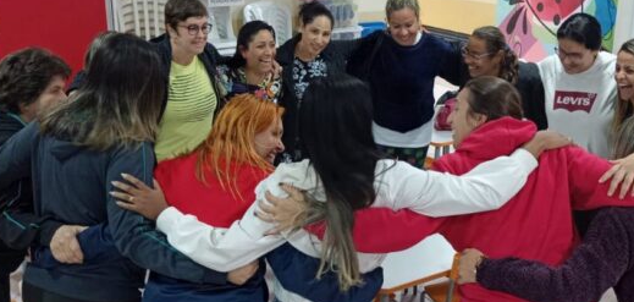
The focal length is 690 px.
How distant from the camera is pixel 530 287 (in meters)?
1.58

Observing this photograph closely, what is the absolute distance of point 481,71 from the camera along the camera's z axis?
3111mm

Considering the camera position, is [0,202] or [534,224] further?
[0,202]

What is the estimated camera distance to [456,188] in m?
1.57

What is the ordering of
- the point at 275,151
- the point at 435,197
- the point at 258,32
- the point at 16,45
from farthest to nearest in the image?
1. the point at 16,45
2. the point at 258,32
3. the point at 275,151
4. the point at 435,197

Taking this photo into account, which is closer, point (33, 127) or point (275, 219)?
point (275, 219)

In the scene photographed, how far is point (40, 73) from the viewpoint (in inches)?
87.2

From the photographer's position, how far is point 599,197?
5.33 ft

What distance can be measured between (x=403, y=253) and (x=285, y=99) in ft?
3.32

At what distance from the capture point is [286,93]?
3.39m

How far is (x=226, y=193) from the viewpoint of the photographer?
1.74m

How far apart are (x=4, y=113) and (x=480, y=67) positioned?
1948 mm

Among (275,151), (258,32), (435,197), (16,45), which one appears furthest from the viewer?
(16,45)

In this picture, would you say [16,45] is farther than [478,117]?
Yes

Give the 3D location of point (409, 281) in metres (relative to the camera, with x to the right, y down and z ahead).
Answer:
(0.35, 0.49, 2.60)

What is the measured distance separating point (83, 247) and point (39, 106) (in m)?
0.62

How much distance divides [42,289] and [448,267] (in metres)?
1.48

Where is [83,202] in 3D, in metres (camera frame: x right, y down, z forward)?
(-0.61, 0.13, 1.88)

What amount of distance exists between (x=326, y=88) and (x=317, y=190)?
25 cm

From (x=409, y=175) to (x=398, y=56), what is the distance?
201 cm

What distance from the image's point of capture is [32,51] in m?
2.23

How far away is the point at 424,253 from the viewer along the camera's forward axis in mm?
2813

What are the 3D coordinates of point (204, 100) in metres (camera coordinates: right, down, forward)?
(-0.50, -0.22, 3.10)
